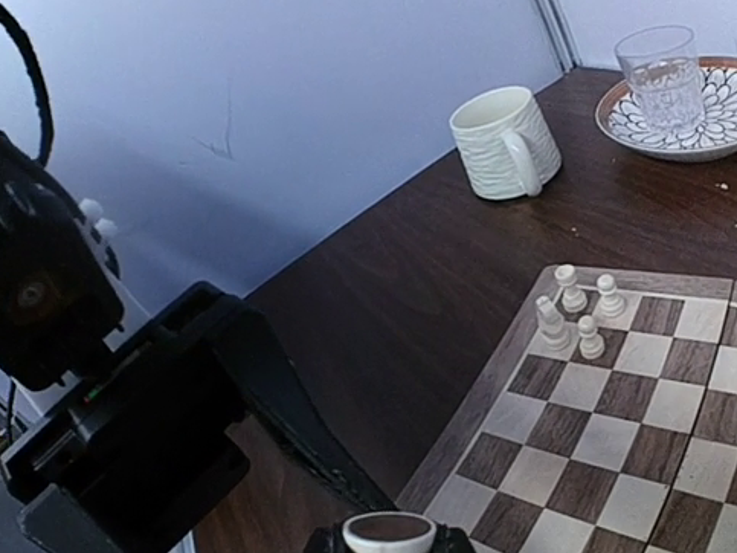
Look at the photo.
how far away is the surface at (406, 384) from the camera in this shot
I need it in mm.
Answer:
389
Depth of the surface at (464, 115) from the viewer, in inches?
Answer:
20.6
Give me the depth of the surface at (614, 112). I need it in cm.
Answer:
48.9
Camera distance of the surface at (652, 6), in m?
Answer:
0.522
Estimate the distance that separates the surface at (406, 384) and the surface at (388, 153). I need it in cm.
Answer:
39.7
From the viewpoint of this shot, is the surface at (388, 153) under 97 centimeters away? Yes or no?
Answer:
Yes.
